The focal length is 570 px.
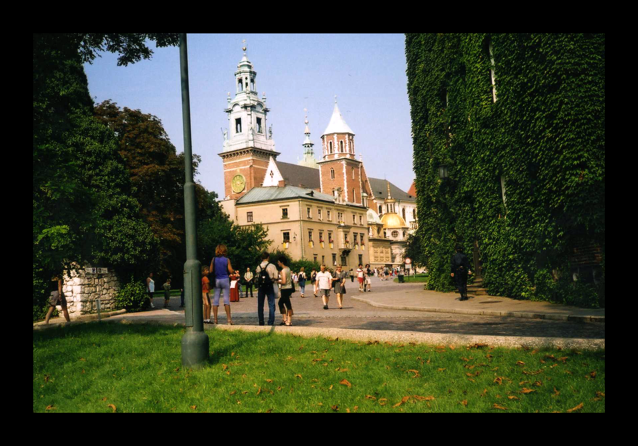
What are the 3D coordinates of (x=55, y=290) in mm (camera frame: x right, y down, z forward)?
(-8258, 2100, 18016)

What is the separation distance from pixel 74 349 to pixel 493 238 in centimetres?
1478

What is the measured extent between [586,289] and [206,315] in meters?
10.2

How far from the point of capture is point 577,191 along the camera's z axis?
14.7m

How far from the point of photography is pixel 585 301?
585 inches

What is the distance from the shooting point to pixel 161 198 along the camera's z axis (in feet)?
126

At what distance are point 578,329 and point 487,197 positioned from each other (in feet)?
32.9

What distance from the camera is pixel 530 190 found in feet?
55.9

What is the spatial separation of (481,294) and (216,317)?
1195cm

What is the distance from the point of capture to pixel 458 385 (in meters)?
6.57

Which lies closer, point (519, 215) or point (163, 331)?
point (163, 331)

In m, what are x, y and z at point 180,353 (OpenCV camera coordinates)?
(-2.28, 2.14, 9.44)

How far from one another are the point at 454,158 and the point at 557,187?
937 centimetres

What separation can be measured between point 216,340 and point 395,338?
3.28 m

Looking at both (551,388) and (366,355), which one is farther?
(366,355)

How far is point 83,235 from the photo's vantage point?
21.4m

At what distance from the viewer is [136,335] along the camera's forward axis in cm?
1163

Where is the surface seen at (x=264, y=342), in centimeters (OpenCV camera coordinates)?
(-96, 209, 1006)

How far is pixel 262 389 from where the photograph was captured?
684 cm

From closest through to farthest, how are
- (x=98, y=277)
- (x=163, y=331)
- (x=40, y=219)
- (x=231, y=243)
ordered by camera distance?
(x=163, y=331) → (x=40, y=219) → (x=98, y=277) → (x=231, y=243)

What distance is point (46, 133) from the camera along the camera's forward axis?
1231 cm

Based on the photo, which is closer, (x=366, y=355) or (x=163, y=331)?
(x=366, y=355)

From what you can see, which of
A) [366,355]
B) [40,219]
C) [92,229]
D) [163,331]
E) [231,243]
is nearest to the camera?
[366,355]
